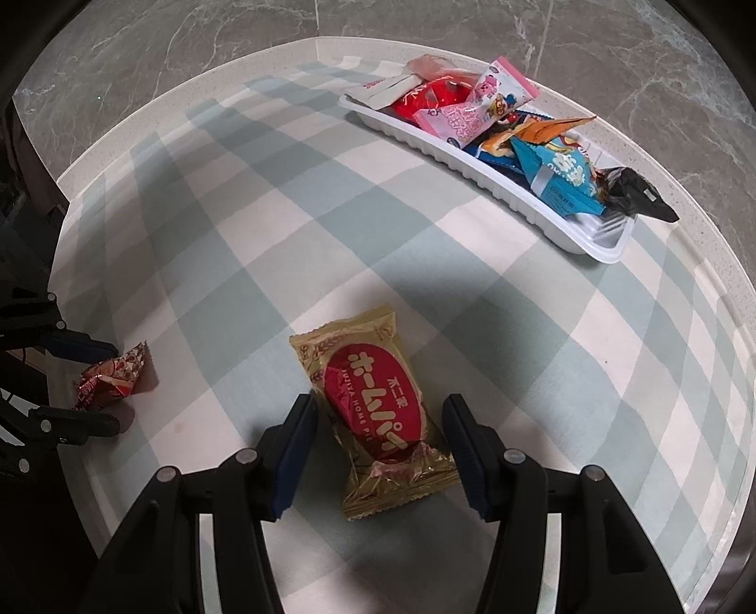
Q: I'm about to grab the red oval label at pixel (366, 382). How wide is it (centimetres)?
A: roughly 2.9 centimetres
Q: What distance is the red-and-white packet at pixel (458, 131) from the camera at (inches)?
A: roughly 7.0 inches
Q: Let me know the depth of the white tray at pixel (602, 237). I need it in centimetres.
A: roughly 15.4 centimetres
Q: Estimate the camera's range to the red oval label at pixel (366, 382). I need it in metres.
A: roughly 0.107 metres
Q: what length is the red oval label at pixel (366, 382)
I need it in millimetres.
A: roughly 47 millimetres
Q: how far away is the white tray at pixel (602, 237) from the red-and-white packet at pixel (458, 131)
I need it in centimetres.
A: roughly 13.3 centimetres
